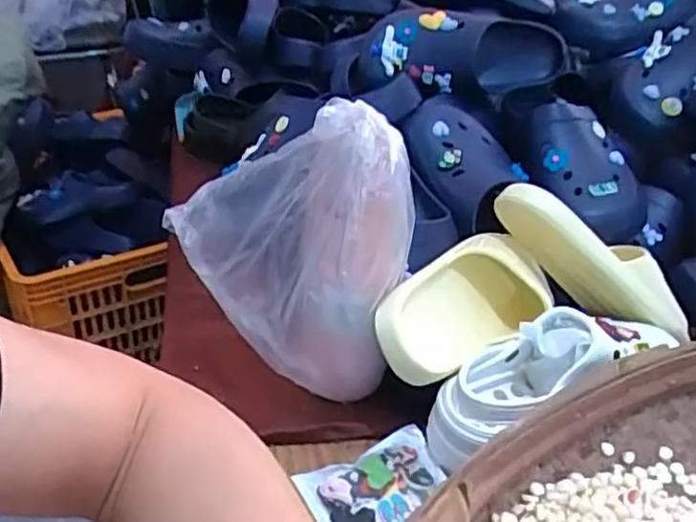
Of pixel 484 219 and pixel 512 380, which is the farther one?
pixel 484 219

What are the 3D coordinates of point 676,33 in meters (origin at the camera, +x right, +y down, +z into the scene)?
(0.434, -0.300, 0.907)

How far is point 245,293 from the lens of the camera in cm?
56.9

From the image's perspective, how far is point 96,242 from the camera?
4.502ft

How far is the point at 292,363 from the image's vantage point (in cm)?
58.8

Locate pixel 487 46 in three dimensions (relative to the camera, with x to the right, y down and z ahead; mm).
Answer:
(183, -282, 901)

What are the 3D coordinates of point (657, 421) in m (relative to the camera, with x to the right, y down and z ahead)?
(0.254, 0.132, 0.564)

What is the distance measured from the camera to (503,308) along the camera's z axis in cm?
70.7

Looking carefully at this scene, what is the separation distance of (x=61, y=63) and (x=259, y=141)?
1523mm

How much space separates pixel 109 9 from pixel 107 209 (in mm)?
972

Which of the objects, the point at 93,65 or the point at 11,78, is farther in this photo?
the point at 93,65

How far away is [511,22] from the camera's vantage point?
34.01 inches

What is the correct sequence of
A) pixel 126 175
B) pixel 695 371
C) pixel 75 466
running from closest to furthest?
pixel 75 466 < pixel 695 371 < pixel 126 175

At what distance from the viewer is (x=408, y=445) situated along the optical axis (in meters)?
0.561

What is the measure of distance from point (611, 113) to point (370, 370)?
54.8 centimetres

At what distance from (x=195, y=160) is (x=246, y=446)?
855 millimetres

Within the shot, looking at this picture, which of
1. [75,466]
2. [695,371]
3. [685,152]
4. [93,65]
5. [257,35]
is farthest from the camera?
[93,65]

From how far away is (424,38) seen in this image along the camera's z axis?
0.897 m

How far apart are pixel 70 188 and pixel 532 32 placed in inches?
38.82

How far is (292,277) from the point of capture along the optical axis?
0.564 m

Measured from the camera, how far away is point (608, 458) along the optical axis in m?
0.527

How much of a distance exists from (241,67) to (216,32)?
0.080 metres
